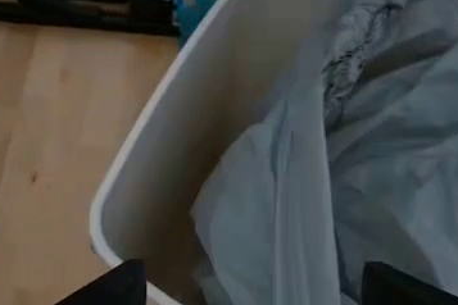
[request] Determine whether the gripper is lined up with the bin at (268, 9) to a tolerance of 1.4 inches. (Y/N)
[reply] N
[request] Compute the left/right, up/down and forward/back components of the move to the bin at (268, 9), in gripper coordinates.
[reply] right: 1.0 inches, then up: 3.3 inches, then forward: 7.9 inches
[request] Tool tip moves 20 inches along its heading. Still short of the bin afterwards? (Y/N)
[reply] N
